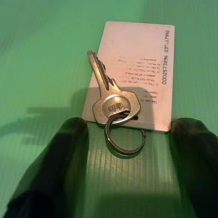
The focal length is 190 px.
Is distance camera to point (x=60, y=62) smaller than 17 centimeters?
yes
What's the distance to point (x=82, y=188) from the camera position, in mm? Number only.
85
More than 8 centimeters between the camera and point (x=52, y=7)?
yes
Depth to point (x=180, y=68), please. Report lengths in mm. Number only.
118
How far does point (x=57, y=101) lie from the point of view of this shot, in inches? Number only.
4.5
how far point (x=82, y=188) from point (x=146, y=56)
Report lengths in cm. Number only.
7.5
